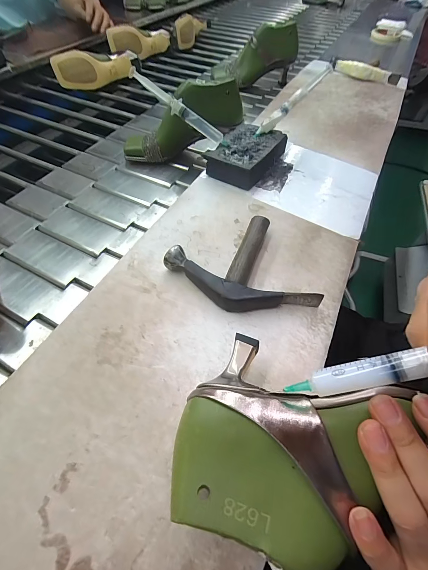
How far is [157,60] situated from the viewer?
926 millimetres

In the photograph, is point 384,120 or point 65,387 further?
point 384,120

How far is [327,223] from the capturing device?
1.242 ft

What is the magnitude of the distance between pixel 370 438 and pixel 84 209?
0.486 metres

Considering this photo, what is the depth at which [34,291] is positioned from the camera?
0.371 m

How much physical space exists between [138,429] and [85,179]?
18.28 inches

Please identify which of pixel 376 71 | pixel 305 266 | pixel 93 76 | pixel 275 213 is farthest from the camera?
pixel 93 76

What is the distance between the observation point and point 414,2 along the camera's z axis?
1244 millimetres

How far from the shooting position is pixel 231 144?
42.8cm

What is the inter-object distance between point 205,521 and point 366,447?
106 millimetres

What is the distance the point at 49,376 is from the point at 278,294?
229 mm

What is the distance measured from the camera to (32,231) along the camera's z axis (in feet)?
1.430

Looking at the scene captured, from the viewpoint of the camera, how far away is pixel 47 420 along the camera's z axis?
0.757ft

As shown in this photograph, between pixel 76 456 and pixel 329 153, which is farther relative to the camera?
pixel 329 153

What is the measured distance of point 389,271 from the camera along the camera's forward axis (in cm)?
116.8

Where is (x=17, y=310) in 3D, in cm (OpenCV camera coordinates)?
(-24.9, 3.3, 35.4)

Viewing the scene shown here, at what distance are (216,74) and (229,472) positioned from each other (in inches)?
36.39

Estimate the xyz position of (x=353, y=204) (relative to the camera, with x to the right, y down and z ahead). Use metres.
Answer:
(0.204, -0.117, 0.407)

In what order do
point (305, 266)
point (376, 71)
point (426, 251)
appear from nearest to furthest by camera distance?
point (305, 266) < point (376, 71) < point (426, 251)

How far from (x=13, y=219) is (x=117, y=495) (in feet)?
1.442

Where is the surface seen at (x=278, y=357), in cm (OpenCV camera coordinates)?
(6.2, 7.0, 27.0)

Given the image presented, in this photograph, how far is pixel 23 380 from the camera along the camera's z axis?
24.9 cm

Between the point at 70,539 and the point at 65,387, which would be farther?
the point at 65,387
